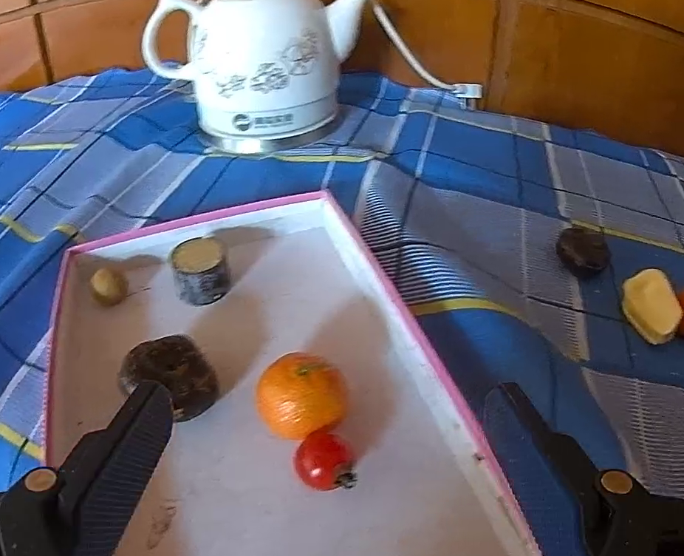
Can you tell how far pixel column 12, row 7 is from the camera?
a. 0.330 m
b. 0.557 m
b
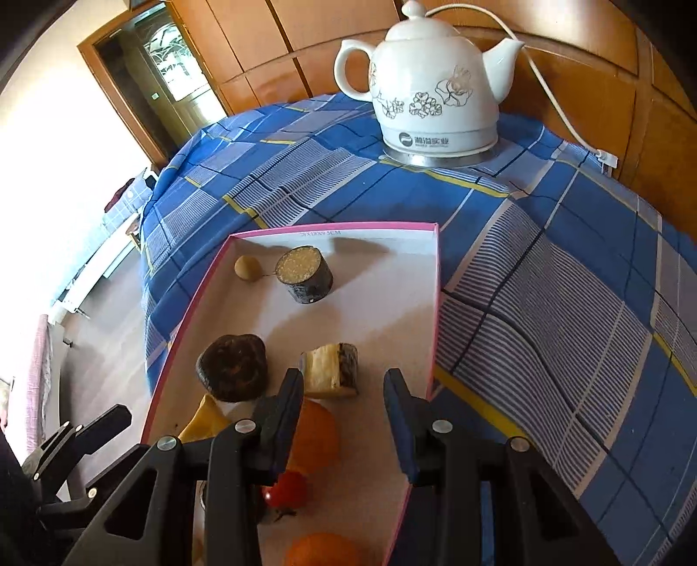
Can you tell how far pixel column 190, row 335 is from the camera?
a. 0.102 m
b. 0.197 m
b
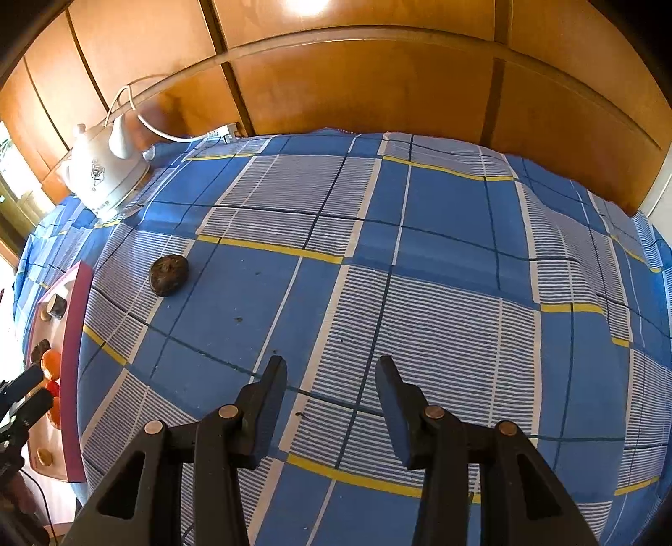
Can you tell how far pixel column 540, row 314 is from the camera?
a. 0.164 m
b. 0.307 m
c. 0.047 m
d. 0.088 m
a
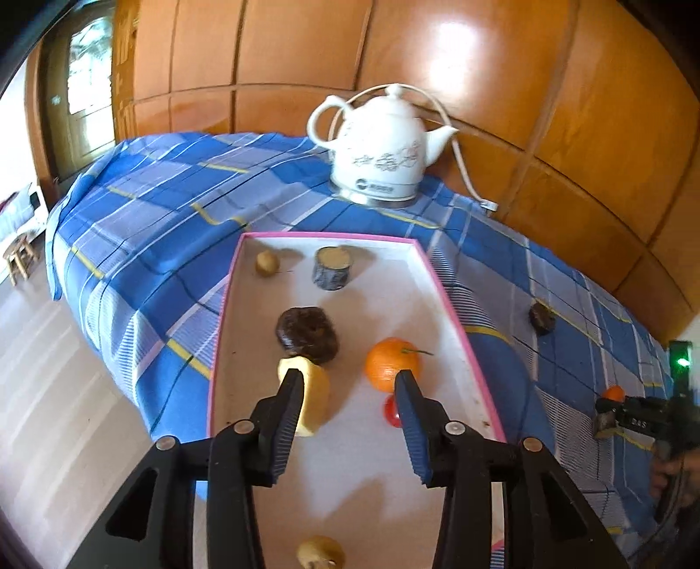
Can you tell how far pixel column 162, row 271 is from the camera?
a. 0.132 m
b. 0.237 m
b
